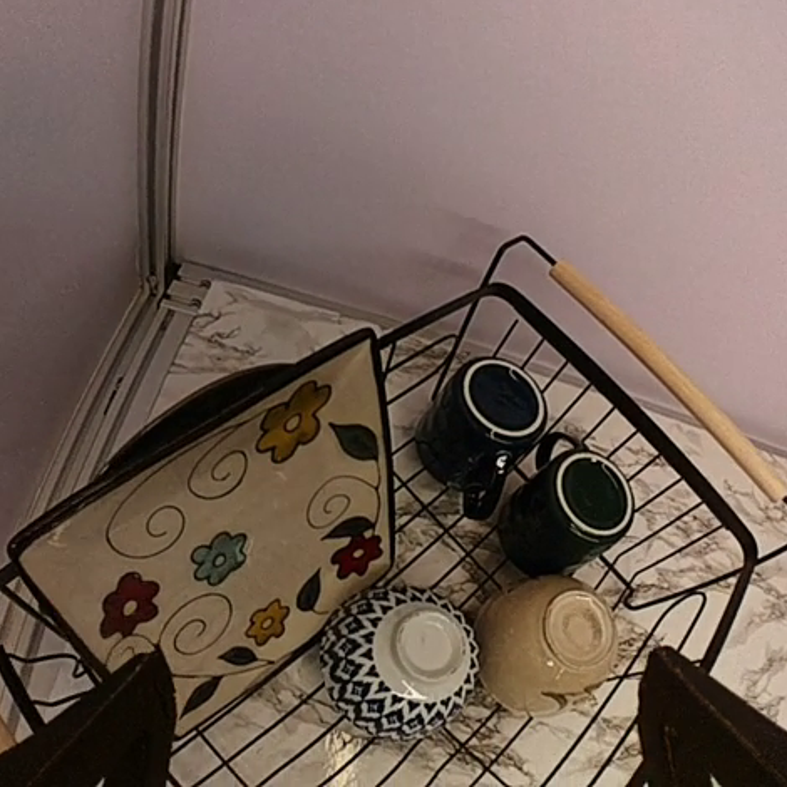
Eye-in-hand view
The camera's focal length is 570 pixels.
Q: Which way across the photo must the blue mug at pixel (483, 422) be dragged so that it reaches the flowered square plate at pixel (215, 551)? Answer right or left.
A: Left.
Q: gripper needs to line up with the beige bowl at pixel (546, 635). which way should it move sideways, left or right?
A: Right.
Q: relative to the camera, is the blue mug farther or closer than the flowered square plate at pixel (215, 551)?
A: Farther.
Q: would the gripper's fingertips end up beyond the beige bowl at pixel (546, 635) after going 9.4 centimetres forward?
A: No.
